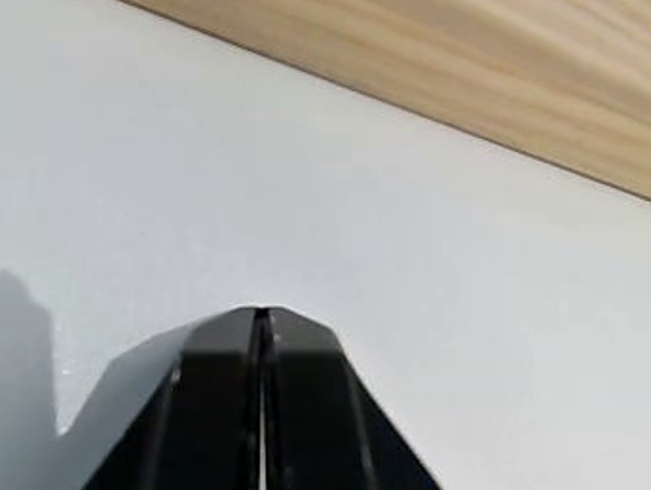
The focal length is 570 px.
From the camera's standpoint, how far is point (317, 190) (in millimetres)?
116

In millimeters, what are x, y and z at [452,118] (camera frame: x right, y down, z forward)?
(29, -29, 140)

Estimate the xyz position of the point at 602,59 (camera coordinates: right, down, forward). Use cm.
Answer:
(5.6, -3.8, 12.9)

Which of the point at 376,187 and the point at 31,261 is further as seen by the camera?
the point at 376,187

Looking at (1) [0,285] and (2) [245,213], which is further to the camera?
(2) [245,213]

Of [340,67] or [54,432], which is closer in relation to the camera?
[54,432]

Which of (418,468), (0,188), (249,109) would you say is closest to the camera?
(418,468)

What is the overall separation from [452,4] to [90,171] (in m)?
0.072

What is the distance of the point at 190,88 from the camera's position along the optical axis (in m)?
0.110

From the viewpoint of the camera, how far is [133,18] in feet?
0.357

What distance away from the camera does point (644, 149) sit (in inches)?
5.95

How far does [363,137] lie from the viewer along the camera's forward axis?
12.7cm

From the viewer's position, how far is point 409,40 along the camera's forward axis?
12.0 centimetres

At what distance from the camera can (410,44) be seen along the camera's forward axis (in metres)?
0.121

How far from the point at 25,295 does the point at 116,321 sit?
0.56 inches

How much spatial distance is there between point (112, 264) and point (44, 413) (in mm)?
26

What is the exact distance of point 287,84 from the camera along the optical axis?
0.122 meters

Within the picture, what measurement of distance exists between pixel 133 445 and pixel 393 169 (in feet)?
0.272

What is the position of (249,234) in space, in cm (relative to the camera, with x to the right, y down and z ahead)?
(-1.4, -0.2, 10.5)

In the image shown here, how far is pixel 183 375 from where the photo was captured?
7.6 centimetres

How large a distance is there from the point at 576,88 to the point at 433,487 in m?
0.100

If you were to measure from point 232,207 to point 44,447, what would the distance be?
0.051 m

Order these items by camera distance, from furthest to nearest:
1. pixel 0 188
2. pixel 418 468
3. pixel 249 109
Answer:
1. pixel 249 109
2. pixel 0 188
3. pixel 418 468
